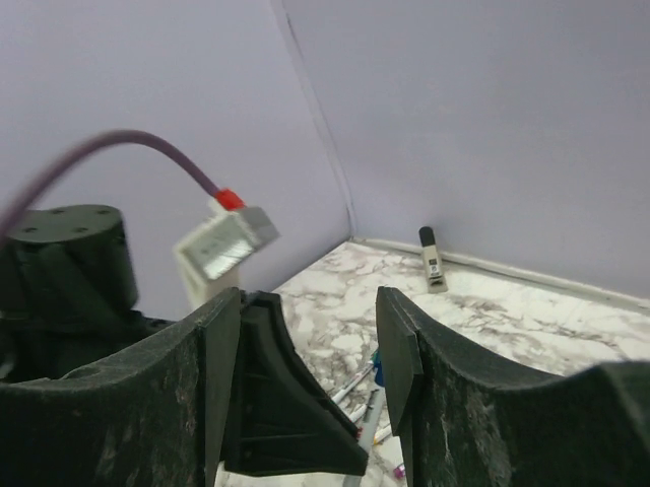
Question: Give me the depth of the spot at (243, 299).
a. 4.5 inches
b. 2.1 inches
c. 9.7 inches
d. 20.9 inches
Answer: c

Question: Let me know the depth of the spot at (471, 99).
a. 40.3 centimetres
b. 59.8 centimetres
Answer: b

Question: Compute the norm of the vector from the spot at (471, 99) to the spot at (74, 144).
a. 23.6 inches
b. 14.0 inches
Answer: a

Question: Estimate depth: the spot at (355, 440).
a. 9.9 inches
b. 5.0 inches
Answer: a

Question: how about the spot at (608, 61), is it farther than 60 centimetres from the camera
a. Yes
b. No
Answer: b

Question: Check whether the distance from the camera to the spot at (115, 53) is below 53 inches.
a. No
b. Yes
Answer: b

